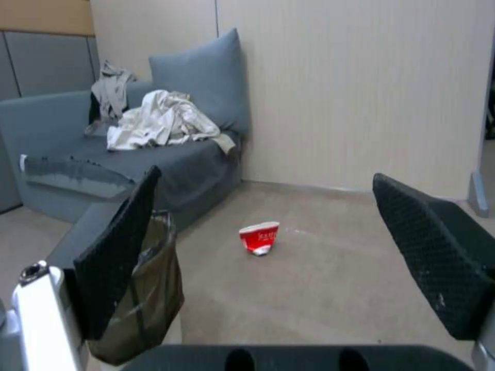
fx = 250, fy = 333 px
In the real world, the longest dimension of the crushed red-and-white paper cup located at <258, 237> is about 13.4 cm.
